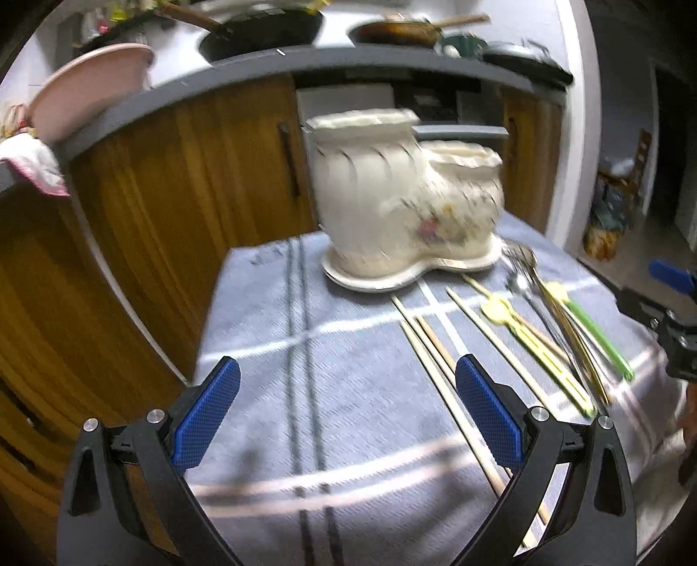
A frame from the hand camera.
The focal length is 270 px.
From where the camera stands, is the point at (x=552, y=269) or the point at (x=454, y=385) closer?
The point at (x=454, y=385) is the nearer one.
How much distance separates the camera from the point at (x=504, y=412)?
69 mm from the camera.
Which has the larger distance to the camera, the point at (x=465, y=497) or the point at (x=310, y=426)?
Probably the point at (x=310, y=426).
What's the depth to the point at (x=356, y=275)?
The depth is 237 mm.
